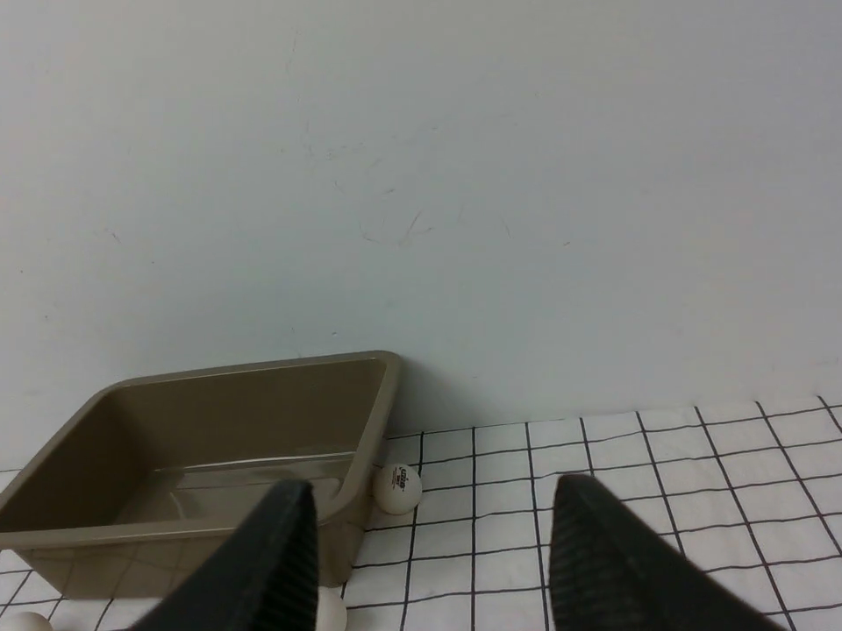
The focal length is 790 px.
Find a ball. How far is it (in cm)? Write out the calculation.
Location: (397, 485)
Edges: (397, 464), (397, 514)
Apparent span = 514 - 464 = 50 px
Physical span ~ 3.9 cm
Distance = focal length * physical span / apparent span = 790 * 3.9 / 50 = 61.6 cm
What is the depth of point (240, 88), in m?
0.61
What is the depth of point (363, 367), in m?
0.70
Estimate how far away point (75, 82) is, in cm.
62.6
